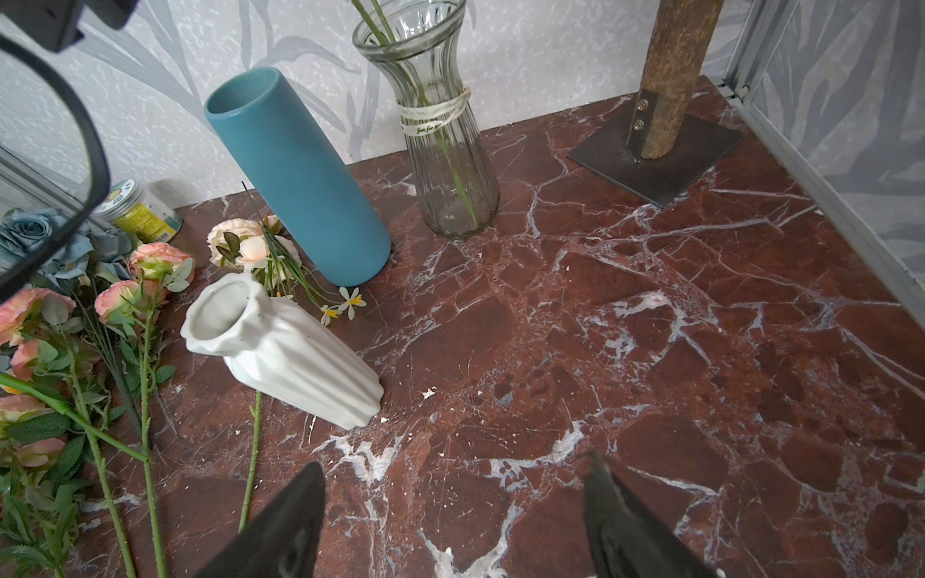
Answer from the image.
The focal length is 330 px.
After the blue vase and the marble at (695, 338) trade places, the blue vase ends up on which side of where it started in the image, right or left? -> right
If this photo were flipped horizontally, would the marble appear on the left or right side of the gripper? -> left
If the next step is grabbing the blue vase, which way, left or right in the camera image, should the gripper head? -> left
